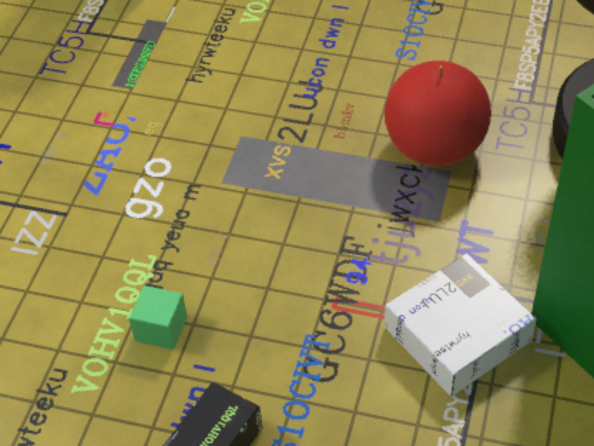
> What's the distance to the cube at pixel <158, 317> from the camera position (cm)?
78.1 cm
> What's the distance to the point at <439, 344> from the camera position (cm)?
75.6 cm
> What's the distance to the box at pixel <459, 324> from the camera position (cm)?
76.6 cm
> What's the distance to the point at <560, 244> from the camera position (cm)?
71.9 cm
